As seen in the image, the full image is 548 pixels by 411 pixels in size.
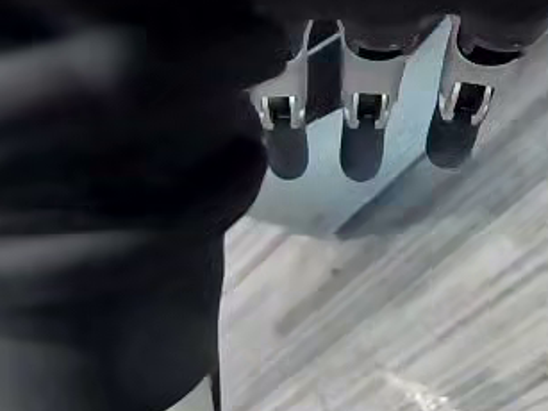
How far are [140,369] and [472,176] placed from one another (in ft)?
2.054

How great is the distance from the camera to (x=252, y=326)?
0.872m

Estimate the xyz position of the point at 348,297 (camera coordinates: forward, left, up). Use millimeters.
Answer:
(745, -105, -129)

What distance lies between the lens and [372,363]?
705 mm

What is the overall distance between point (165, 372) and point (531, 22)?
76 millimetres

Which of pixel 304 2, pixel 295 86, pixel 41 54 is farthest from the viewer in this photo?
pixel 295 86

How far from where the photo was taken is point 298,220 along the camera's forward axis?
74.1cm

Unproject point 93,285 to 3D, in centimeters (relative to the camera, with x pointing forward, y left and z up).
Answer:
(5.6, 1.7, -0.8)

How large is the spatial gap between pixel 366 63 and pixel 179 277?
96 millimetres

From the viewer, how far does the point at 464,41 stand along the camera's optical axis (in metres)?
0.119

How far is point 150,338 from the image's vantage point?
63 millimetres

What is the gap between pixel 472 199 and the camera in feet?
2.060

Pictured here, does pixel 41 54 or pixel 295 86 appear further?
pixel 295 86

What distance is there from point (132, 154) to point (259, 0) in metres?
0.021

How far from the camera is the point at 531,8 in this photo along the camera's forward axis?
0.262 ft

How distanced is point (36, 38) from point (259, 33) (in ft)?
0.071

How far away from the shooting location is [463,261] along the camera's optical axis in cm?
62.6

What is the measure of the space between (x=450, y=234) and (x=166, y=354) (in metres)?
0.622

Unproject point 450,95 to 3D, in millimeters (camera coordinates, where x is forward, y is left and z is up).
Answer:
(146, -49, 31)

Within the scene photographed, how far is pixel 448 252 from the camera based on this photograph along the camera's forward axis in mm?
642

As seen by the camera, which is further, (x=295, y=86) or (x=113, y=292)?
(x=295, y=86)

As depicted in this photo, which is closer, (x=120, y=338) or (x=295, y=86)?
(x=120, y=338)

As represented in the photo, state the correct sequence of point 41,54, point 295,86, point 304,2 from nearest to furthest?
point 41,54, point 304,2, point 295,86
